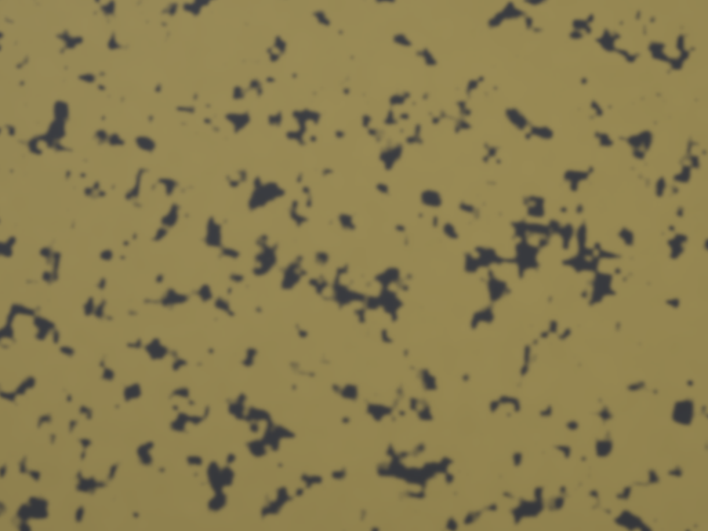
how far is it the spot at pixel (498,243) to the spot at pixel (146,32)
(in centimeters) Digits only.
7
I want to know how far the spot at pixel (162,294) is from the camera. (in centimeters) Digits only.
13
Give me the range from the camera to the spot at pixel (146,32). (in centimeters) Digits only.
14
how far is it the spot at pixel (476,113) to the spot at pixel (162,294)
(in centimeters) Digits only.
6
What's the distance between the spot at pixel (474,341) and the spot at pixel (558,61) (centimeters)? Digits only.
5
